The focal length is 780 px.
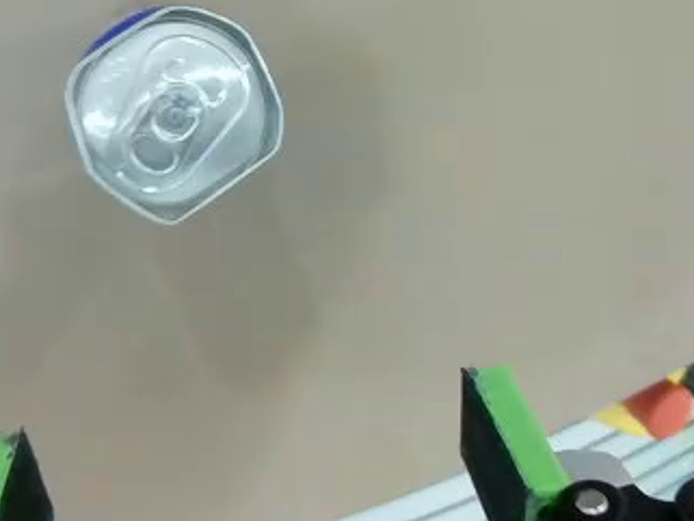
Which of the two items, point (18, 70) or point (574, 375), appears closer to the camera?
point (18, 70)

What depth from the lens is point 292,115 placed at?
313 mm

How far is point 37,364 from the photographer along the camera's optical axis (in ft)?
0.998

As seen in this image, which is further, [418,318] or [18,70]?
[418,318]

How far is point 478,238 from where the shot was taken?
365 mm

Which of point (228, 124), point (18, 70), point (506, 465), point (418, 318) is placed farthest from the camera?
point (418, 318)

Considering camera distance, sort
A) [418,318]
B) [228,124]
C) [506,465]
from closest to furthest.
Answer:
[506,465]
[228,124]
[418,318]

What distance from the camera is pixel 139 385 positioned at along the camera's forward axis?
12.76 inches

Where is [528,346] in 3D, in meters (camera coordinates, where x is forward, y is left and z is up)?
(0.398, -0.094, -0.045)

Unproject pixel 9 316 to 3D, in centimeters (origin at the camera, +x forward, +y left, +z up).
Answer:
(29.4, 13.4, -2.5)

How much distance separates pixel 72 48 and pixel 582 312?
0.935 feet

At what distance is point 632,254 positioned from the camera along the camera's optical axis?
40.8 cm

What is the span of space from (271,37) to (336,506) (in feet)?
0.757

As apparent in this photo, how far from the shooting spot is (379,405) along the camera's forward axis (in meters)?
0.373

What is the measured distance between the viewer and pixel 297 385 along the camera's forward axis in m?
0.352

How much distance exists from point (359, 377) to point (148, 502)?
0.114 metres

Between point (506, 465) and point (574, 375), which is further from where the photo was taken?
point (574, 375)

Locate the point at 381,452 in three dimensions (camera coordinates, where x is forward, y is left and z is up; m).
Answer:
(0.384, -0.019, -0.096)

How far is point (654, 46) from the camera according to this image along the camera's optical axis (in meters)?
0.375

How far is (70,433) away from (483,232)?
20.7 centimetres

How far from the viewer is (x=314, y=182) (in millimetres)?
325

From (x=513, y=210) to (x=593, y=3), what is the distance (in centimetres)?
10.7

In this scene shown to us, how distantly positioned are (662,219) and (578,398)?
108 millimetres
